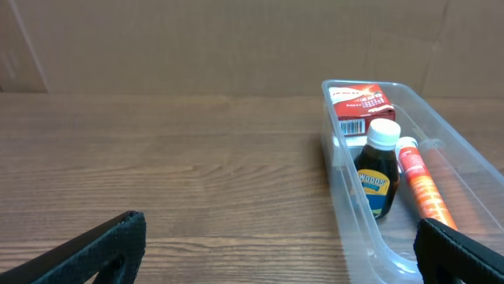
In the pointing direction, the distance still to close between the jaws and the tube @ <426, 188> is 18.1 centimeters.
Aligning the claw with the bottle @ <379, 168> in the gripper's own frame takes 10.1 centimeters right and 9.0 centimeters down.
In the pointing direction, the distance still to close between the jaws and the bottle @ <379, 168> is 16.8 centimeters.
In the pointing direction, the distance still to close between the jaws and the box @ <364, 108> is 25.0 centimeters.
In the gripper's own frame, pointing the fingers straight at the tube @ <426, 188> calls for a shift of 16.4 centimeters right and 12.6 centimeters down.
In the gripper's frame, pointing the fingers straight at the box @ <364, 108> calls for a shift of 10.3 centimeters right and 5.8 centimeters down.
